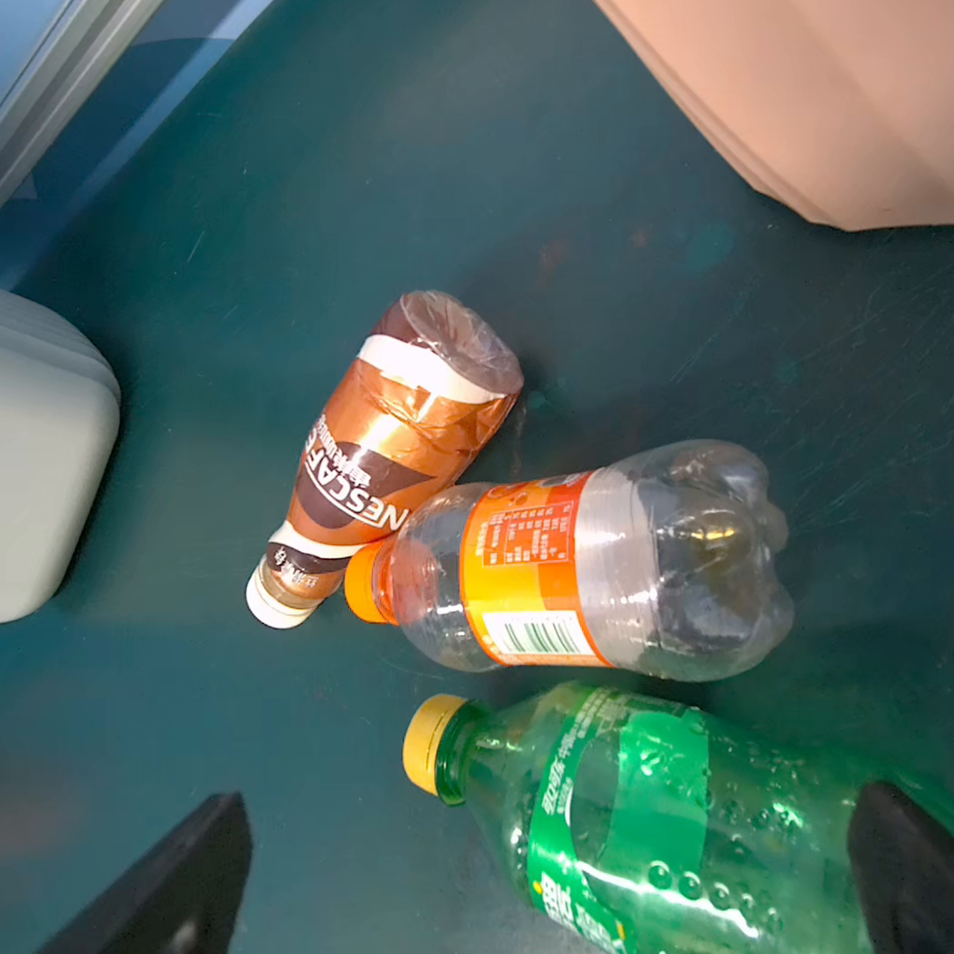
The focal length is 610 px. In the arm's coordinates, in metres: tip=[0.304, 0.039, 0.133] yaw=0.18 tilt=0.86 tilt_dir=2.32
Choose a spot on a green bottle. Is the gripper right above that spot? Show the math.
Green bottle: pixel (671, 841)
Going straight down, the gripper lands at: (676, 747)
Offset right in the picture ≈ 0.001 m
Offset up in the picture ≈ -0.018 m
Picture right, in the arm's axes = (cos(yaw), sin(yaw)) = (cos(0.18), sin(0.18)) = (0.984, 0.179)
Picture up, in the arm's axes = (-sin(yaw), cos(yaw)) = (-0.179, 0.984)
Move = offset right · picture right + offset up · picture up = 0.001 · (0.984, 0.179) + (-0.018) · (-0.179, 0.984) = (0.004, -0.018) m
Goal = tip + move = (0.304, 0.039) + (0.004, -0.018) = (0.308, 0.021) m
Distance to move = √(0.004² + (-0.018)²) = 0.018 m
Lined up (within 0.02 m)? 0.018 < 0.02, so yes
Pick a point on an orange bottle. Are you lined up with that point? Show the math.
Orange bottle: pixel (576, 568)
Going straight down, the gripper lands at: (676, 747)
Offset right in the picture ≈ -0.023 m
Offset up in the picture ≈ 0.044 m
Picture right, in the arm's axes = (cos(yaw), sin(yaw)) = (cos(0.18), sin(0.18)) = (0.984, 0.179)
Picture up, in the arm's axes = (-sin(yaw), cos(yaw)) = (-0.179, 0.984)
Move = offset right · picture right + offset up · picture up = -0.023 · (0.984, 0.179) + 0.044 · (-0.179, 0.984) = (-0.031, 0.039) m
Goal = tip + move = (0.304, 0.039) + (-0.031, 0.039) = (0.273, 0.078) m
Distance to move = √((-0.031)² + 0.039²) = 0.050 m
Lined up (within 0.02 m)? 0.050 ≥ 0.02, so no
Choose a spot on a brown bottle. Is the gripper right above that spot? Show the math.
Brown bottle: pixel (389, 446)
Going straight down, the gripper lands at: (676, 747)
Offset right in the picture ≈ -0.097 m
Offset up in the picture ≈ 0.088 m
Picture right, in the arm's axes = (cos(yaw), sin(yaw)) = (cos(0.18), sin(0.18)) = (0.984, 0.179)
Picture up, in the arm's axes = (-sin(yaw), cos(yaw)) = (-0.179, 0.984)
Move = offset right · picture right + offset up · picture up = -0.097 · (0.984, 0.179) + 0.088 · (-0.179, 0.984) = (-0.111, 0.069) m
Goal = tip + move = (0.304, 0.039) + (-0.111, 0.069) = (0.193, 0.108) m
Distance to move = √((-0.111)² + 0.069²) = 0.131 m
Lined up (within 0.02 m)? 0.131 ≥ 0.02, so no
